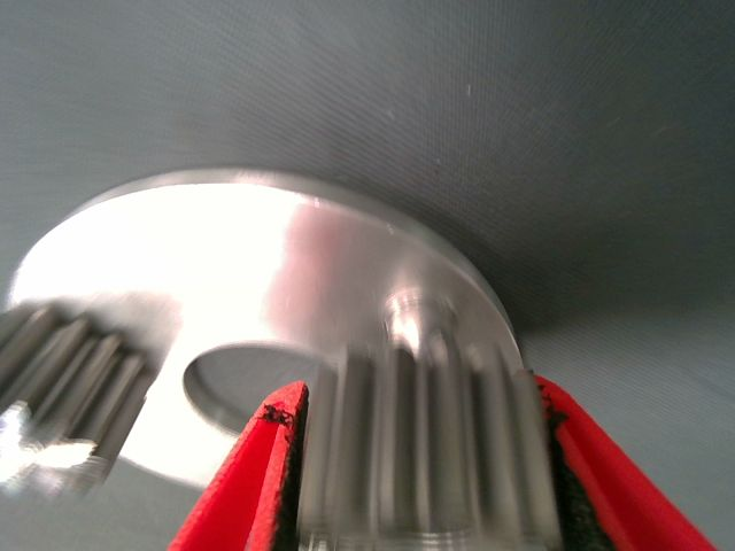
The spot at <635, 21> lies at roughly 0.066 m from the camera.
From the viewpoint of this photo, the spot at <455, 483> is 0.065 m away.
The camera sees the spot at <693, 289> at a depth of 0.092 m.
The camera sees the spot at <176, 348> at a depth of 0.112 m.
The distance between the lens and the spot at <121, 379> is 0.111 m.
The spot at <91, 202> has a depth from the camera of 0.084 m.
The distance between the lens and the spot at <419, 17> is 0.066 m.
